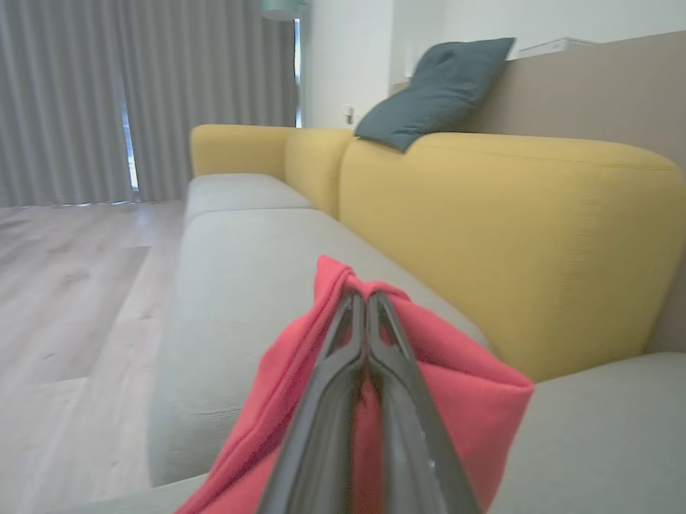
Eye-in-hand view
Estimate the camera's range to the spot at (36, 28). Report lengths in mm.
Roughly 2647mm.

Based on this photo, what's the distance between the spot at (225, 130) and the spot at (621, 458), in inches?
The distance is about 105.4in.

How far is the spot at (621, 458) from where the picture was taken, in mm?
About 317mm from the camera.

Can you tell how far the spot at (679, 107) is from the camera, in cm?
Maybe 59.7cm.

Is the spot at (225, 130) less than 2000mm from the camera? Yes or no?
No.

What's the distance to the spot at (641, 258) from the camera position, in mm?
It's about 542mm away.

